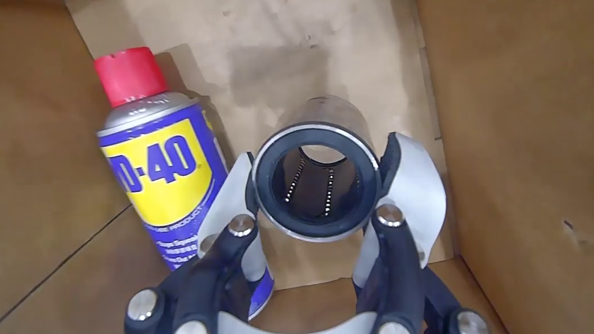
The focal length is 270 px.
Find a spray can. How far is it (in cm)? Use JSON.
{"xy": [157, 140], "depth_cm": 14.4}
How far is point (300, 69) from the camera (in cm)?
18.1
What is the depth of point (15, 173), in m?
0.124
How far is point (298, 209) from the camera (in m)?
0.112
